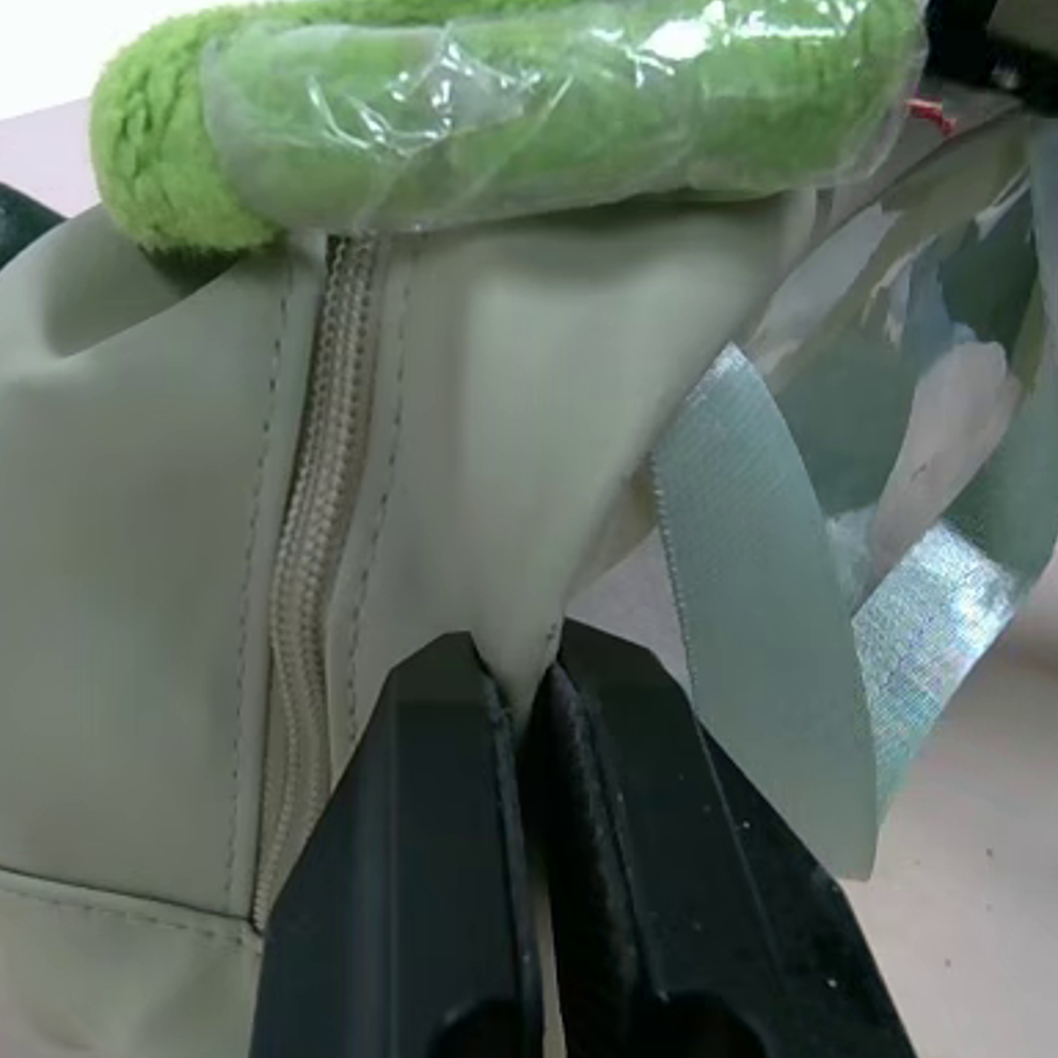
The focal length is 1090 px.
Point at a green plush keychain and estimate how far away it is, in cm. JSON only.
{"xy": [588, 73], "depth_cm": 8.8}
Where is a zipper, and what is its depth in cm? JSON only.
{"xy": [337, 411], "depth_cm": 10.4}
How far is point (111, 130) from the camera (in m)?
0.102
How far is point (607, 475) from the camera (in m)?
0.090
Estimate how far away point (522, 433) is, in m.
0.093
